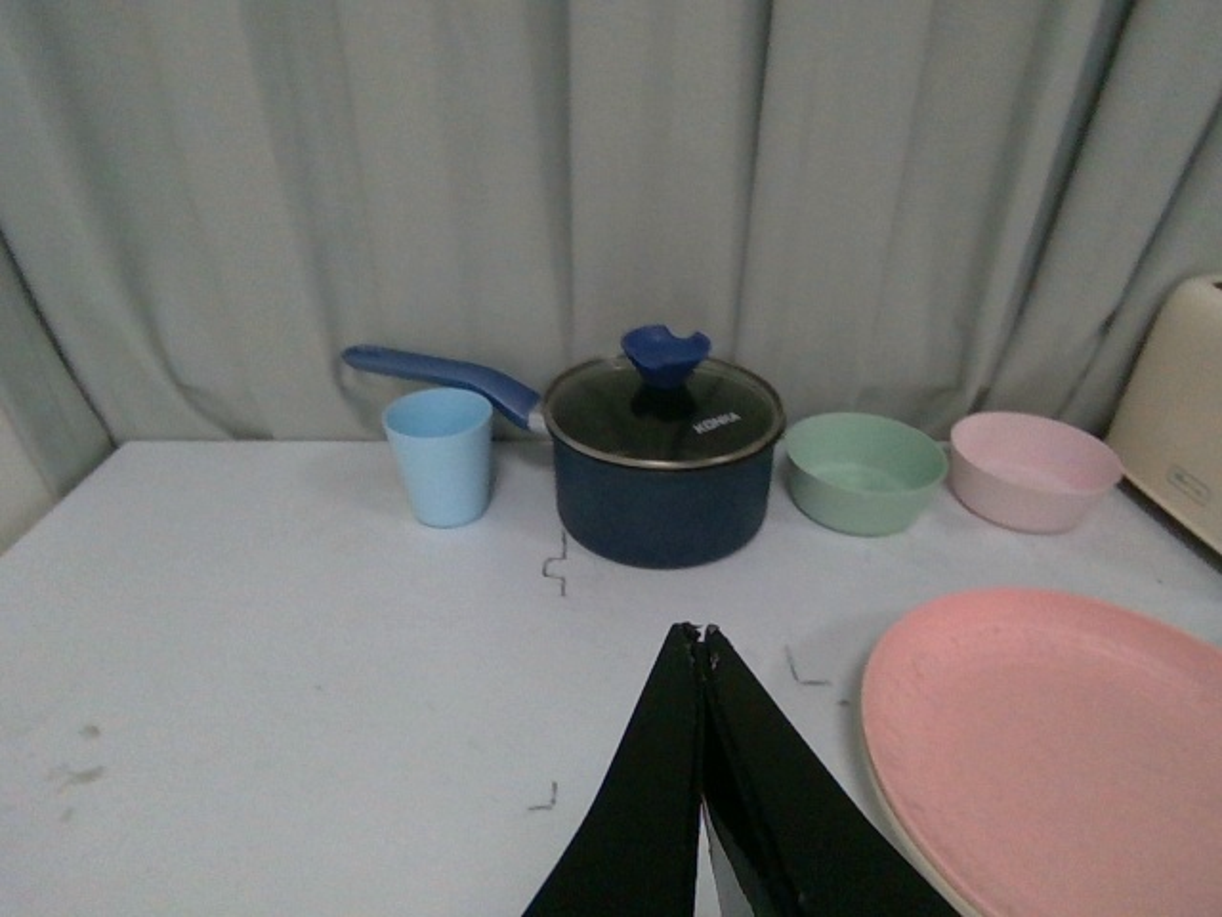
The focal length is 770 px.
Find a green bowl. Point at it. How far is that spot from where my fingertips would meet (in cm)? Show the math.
Where the fingertips would meet: at (677, 630), depth: about 10.2 cm
Green bowl: at (867, 472), depth: about 61.6 cm
Ahead = object depth - fingertip depth = 61.6 - 10.2 = 51.4 cm
Right of the fingertips: about 19.9 cm
Down from the fingertips: about -1.9 cm
Total distance = sqrt(ahead^2 + right^2 + down^2) = sqrt(51.4^2 + 19.9^2 + (-1.9)^2) = 55.2 cm
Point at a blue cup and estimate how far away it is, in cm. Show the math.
Pixel: (440, 463)
Opposite edges: (437, 388), (437, 526)
Span in pixels = 526 - 388 = 138 px
True span: about 10.1 cm
Depth = focal length * true span / span in pixels = 770 * 10.1 / 138 = 56.4 cm
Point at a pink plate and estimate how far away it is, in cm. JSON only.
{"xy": [1041, 725], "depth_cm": 39.7}
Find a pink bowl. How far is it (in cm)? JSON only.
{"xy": [1033, 491], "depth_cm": 53.7}
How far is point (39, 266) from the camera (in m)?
0.55
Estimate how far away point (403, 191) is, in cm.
52.0
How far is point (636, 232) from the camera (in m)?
0.54
